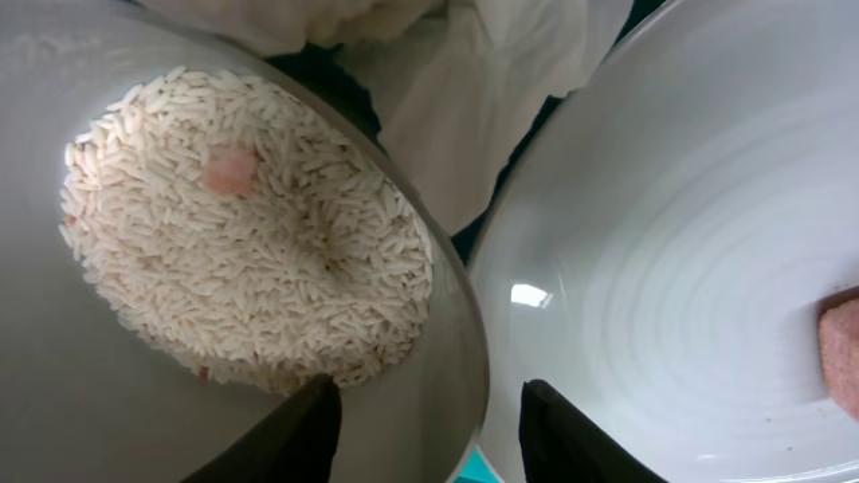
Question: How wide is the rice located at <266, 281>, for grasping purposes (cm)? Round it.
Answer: 9

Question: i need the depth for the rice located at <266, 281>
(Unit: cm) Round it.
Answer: 11

